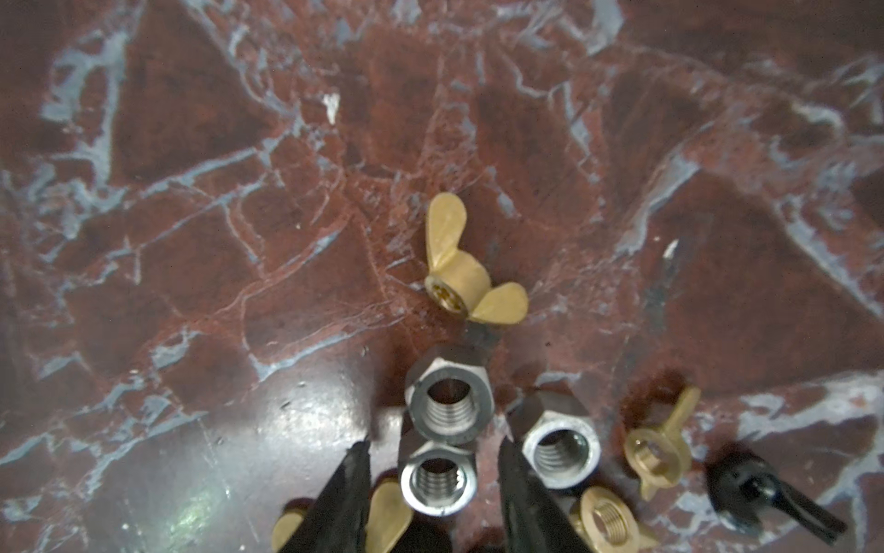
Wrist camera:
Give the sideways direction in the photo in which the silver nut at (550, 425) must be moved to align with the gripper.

left

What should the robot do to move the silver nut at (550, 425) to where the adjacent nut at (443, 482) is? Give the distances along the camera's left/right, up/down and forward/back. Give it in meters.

left: 0.031 m / down: 0.022 m / forward: 0.010 m

